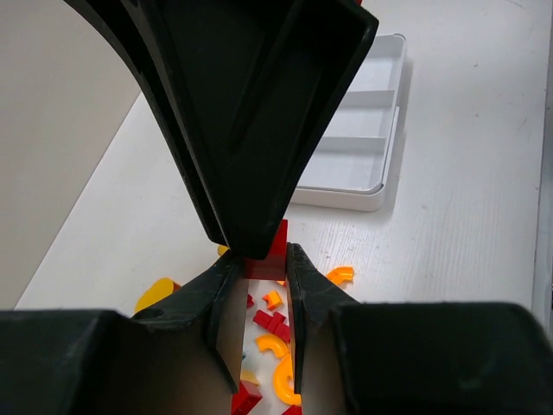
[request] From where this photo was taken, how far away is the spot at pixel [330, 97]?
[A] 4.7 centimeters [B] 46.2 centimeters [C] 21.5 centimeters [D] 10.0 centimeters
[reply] D
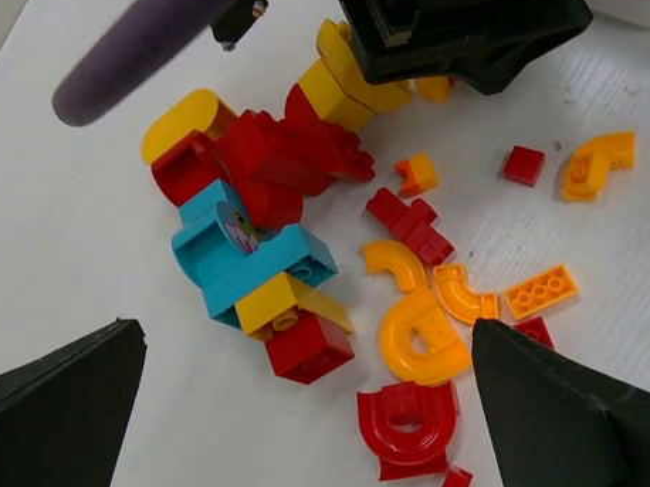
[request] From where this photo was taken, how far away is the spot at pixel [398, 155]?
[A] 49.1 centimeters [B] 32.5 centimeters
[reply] B
